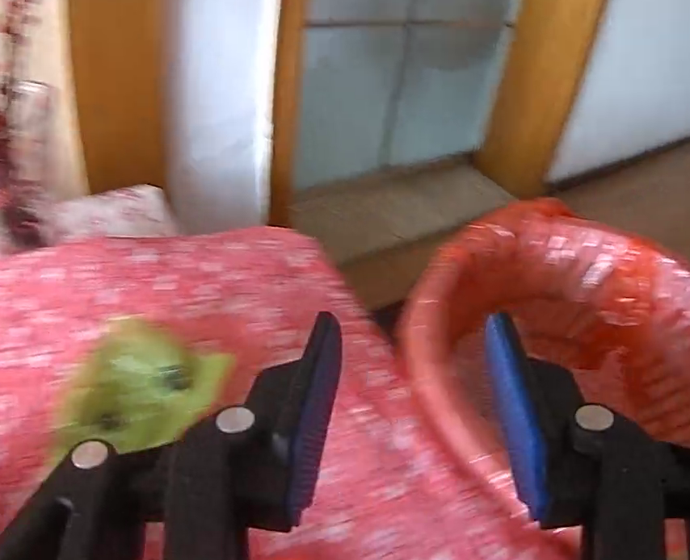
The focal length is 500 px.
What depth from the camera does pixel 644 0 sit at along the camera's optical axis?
49.10 inches

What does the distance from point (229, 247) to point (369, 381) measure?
0.455 feet

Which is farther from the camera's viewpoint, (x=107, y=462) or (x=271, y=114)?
(x=271, y=114)

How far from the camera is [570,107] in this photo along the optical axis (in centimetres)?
139.4

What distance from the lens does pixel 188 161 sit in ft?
2.88

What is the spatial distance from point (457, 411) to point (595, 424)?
187 mm

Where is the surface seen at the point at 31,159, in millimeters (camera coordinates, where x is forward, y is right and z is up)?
(433, -331, 109)

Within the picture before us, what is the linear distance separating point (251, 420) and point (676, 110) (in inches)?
102.48

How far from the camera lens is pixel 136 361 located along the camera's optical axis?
0.813 ft

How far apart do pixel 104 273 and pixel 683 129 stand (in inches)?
108.84

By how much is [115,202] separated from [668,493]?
0.76 metres

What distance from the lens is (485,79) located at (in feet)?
5.13

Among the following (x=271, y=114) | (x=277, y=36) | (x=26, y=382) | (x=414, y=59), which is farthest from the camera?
(x=414, y=59)

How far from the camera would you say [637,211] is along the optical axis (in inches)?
68.67

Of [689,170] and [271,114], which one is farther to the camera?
[689,170]

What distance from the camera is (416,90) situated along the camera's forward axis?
4.765 feet

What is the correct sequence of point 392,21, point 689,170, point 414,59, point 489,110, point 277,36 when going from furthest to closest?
1. point 689,170
2. point 489,110
3. point 414,59
4. point 392,21
5. point 277,36

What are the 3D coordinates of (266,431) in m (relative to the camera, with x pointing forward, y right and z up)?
(0.081, -0.014, -0.026)

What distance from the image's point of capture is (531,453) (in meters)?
0.07

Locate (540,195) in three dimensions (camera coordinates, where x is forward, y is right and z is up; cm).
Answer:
(166.1, 69.6, 29.3)

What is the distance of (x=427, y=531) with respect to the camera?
0.698 feet

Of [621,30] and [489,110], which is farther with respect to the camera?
[489,110]

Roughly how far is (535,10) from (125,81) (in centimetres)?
126.5
